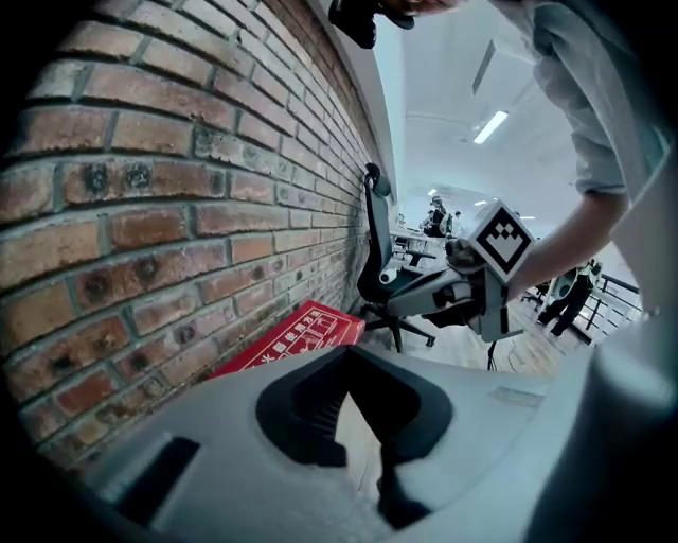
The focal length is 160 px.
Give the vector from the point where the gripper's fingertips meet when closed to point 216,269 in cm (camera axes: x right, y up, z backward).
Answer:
(-22.9, 4.9, -12.9)

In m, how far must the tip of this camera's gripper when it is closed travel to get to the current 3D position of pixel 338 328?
0.318

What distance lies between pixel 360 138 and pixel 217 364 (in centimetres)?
114.1

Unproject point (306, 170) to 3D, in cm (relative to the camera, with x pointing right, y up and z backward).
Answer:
(-10.4, 28.5, -42.0)

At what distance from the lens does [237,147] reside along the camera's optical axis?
0.213m

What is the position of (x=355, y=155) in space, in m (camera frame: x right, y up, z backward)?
(0.070, 0.602, -0.754)

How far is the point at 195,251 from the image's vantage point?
0.642ft

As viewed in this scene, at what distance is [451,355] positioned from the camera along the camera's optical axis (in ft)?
3.155

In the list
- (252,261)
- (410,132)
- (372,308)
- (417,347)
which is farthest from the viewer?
(410,132)

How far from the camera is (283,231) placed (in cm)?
39.6

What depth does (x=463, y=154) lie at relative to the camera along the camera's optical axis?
2583mm

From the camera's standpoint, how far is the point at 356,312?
1.446 m

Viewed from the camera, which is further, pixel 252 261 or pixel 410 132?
pixel 410 132

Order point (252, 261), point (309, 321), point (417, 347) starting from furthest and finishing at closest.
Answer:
point (417, 347), point (309, 321), point (252, 261)

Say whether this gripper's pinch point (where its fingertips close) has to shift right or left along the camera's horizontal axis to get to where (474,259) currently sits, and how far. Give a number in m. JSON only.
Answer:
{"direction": "right", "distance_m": 0.141}

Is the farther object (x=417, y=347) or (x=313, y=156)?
(x=417, y=347)

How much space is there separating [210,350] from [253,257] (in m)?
0.210

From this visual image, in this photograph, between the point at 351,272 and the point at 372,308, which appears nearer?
the point at 351,272

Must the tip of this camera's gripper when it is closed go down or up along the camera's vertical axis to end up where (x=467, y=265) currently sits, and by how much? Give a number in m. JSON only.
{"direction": "up", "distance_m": 0.055}

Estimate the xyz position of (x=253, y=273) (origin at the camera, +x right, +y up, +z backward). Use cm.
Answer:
(-19.5, -1.3, -32.6)

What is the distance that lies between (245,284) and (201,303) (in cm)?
10.0

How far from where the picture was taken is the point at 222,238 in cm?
23.9

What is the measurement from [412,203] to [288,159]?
14.917 ft

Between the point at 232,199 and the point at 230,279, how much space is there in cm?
14.8

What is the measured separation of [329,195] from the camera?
0.596 m

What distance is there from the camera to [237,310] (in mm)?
297

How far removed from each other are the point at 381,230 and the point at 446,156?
3.662 metres
